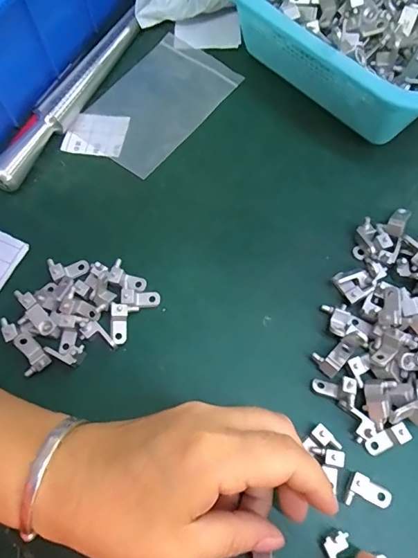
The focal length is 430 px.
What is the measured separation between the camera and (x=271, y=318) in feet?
0.900

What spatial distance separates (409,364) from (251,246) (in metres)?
0.120

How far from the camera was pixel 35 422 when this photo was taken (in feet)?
0.667

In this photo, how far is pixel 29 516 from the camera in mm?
185

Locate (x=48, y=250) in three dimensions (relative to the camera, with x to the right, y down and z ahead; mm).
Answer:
(-109, -19, 294)

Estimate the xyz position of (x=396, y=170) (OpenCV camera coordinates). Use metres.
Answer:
(0.137, -0.079, 0.315)

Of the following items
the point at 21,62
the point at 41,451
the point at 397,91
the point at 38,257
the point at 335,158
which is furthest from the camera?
the point at 21,62

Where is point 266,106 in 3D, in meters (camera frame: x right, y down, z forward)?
(0.045, -0.135, 0.339)

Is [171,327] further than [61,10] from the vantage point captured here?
No

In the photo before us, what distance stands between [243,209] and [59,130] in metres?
0.152

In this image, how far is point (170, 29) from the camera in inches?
14.36

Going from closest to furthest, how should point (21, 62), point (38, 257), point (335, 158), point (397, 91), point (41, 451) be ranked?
point (41, 451)
point (397, 91)
point (38, 257)
point (335, 158)
point (21, 62)

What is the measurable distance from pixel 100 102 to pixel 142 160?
70 millimetres

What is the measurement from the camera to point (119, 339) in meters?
0.269

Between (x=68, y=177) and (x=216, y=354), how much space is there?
6.80 inches

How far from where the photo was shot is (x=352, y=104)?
0.292m

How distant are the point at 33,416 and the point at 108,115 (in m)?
0.234

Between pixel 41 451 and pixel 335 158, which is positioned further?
pixel 335 158

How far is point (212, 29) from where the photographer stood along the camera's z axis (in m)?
0.359

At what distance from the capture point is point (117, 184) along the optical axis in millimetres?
317

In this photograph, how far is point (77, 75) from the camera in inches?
13.08

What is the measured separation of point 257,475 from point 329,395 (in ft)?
0.292

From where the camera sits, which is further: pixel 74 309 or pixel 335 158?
pixel 335 158
